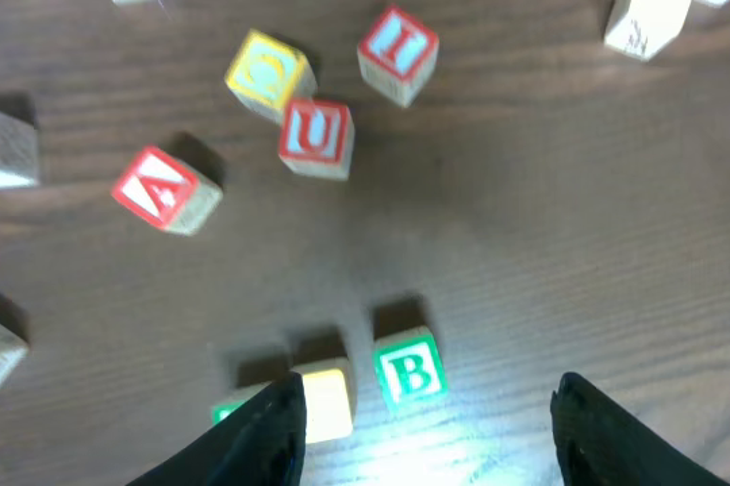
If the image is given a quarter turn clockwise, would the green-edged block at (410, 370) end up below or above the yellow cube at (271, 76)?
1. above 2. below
2
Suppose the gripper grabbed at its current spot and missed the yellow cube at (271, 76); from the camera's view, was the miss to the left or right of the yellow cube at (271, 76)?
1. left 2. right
2
